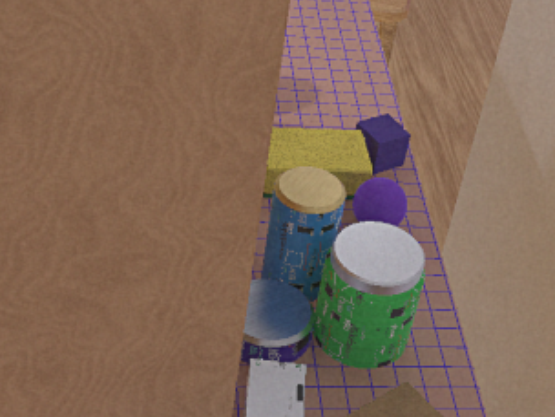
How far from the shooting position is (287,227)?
1.017 m

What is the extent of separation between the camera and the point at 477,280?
1.742 metres

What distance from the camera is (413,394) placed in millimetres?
956

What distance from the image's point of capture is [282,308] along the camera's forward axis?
3.356 ft

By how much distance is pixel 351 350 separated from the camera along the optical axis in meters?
1.005

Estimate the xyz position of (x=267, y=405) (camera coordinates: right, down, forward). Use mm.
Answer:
(-8, 162, 934)

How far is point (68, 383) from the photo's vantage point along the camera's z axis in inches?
31.02

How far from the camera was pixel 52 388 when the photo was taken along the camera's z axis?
0.784m

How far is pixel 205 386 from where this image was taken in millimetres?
856

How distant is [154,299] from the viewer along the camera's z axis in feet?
2.525
